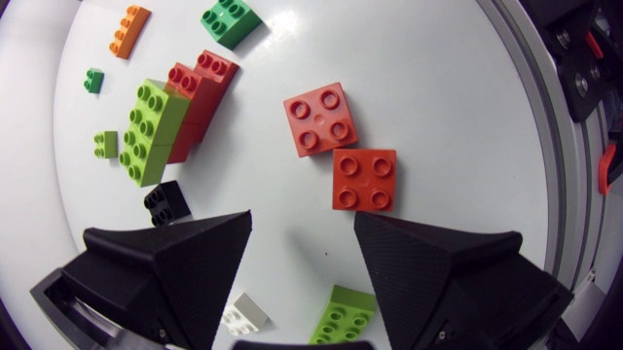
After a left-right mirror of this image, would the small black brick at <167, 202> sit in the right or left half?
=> right
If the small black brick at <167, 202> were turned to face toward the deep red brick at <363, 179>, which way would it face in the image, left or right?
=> right
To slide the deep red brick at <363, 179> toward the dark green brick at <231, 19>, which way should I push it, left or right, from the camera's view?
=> left
